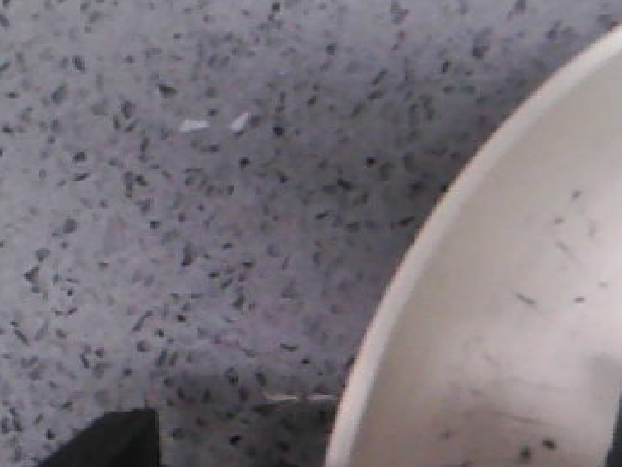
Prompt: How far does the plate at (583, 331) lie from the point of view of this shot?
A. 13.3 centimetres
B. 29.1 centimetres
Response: A

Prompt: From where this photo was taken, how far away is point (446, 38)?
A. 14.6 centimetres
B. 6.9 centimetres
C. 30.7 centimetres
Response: A

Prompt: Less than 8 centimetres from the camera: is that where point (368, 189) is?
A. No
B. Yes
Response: A

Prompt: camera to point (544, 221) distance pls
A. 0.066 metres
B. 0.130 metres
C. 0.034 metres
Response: B

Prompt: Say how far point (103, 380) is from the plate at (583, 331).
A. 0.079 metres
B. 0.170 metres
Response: A

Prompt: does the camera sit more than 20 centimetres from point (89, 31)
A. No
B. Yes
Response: A

